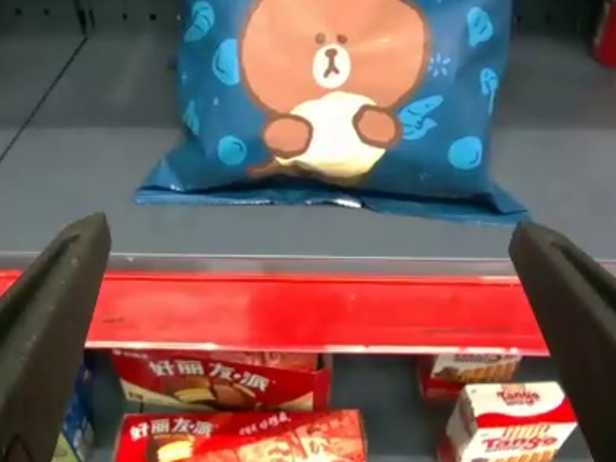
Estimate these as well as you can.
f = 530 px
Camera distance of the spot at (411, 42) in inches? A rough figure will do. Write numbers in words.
Ten inches
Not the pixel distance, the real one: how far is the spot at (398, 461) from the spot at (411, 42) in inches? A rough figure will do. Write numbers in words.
Twenty inches
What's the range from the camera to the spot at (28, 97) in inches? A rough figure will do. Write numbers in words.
Fifteen inches
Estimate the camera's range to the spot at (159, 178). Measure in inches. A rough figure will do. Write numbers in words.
Twelve inches
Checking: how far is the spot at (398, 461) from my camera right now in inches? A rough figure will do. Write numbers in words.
Twenty-four inches
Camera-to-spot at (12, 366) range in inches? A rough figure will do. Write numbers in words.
Three inches
